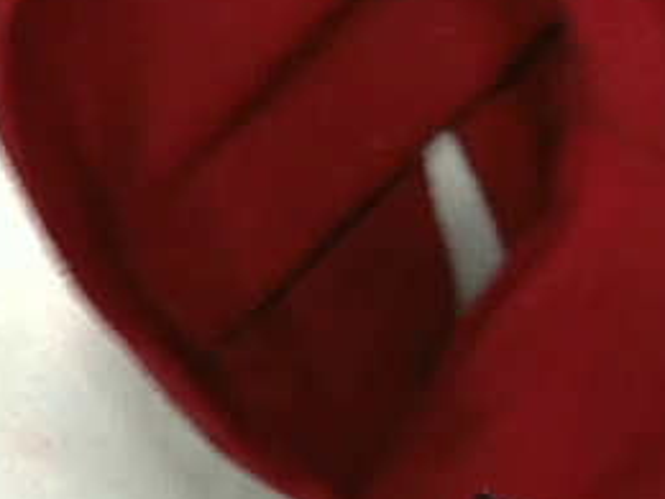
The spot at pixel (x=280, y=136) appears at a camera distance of 7.5 in.
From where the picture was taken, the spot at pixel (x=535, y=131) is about 7.5 in away.
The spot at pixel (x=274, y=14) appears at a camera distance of 7.3 in.
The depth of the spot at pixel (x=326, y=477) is 8.0 in.
